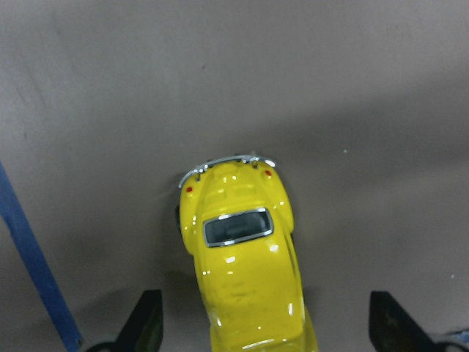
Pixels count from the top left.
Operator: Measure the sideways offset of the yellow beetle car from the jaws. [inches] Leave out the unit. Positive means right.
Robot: -0.5
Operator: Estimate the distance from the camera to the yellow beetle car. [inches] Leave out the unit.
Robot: 5.1
